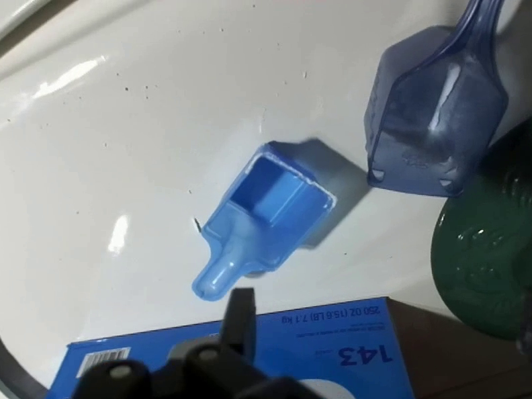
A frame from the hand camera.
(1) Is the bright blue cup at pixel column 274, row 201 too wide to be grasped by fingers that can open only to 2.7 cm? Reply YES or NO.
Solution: YES.
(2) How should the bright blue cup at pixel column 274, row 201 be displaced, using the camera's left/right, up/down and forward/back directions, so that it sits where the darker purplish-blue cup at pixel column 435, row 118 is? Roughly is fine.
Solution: Right by 9 cm, up by 4 cm, back by 10 cm.
